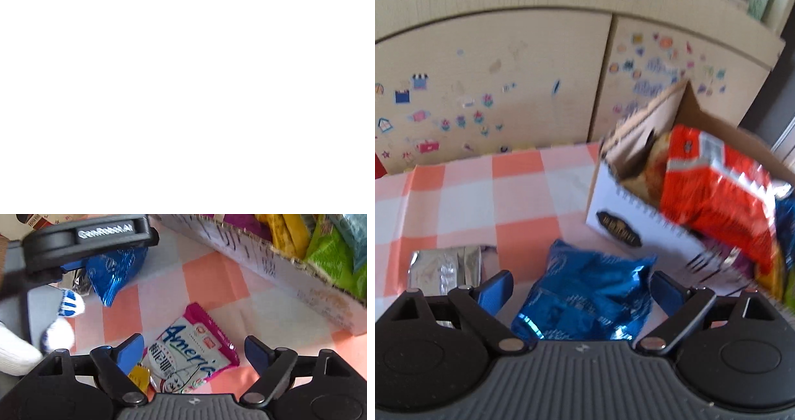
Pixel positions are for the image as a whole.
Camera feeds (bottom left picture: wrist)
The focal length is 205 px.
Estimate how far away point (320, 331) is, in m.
0.142
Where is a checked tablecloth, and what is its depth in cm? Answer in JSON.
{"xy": [227, 278], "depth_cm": 18.7}
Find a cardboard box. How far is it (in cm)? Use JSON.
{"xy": [337, 300], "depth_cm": 10.3}
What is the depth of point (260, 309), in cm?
16.7
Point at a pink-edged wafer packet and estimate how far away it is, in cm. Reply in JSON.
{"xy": [189, 350], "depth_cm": 15.6}
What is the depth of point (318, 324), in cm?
14.4
